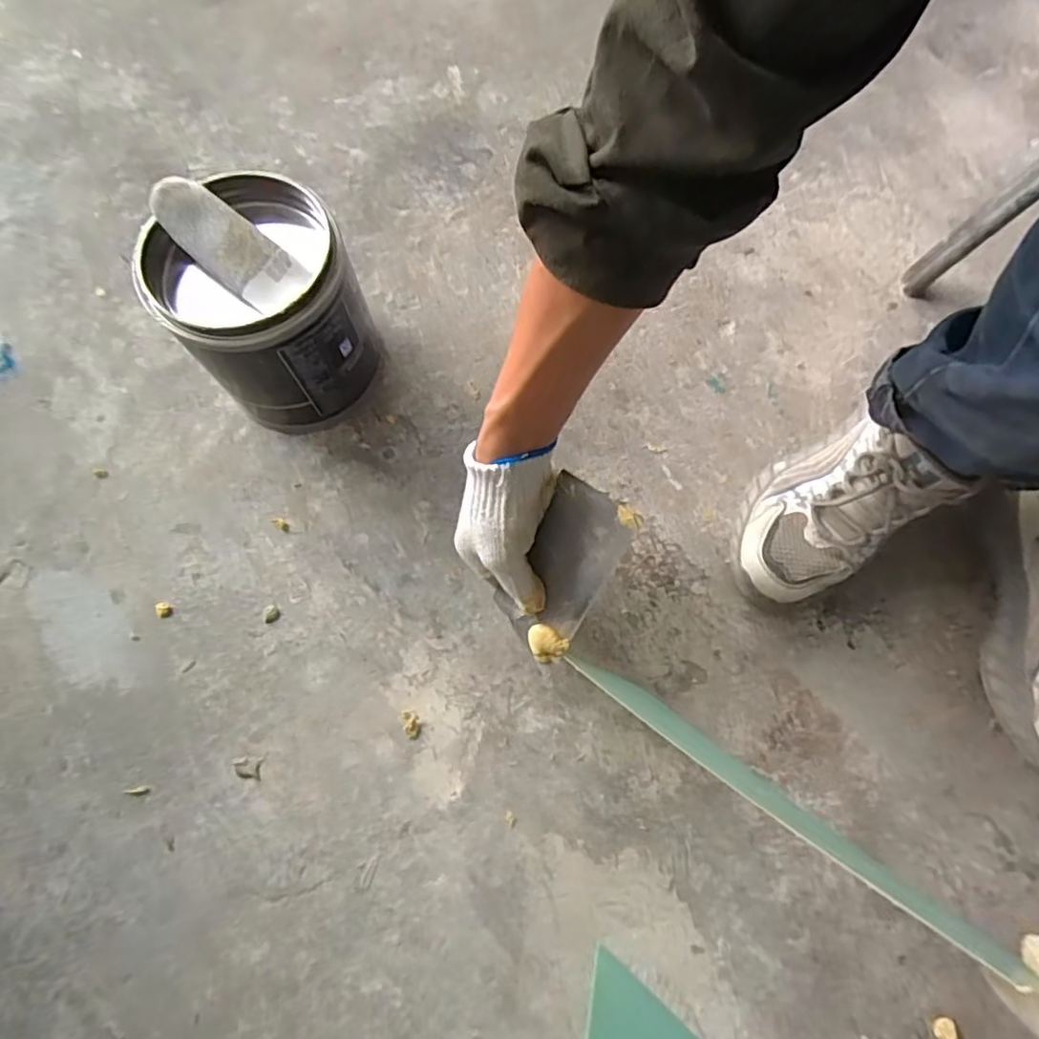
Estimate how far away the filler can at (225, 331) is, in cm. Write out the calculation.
Opposite edges: (151, 192), (357, 402)
True span ≈ 25.5 cm
Span in pixels = √((357 - 151)² + (402 - 192)²) = 294 px
Focal length ≈ 610 px
Depth = focal length × true span / span in pixels = 610 × 25.5 / 294 = 52.9 cm
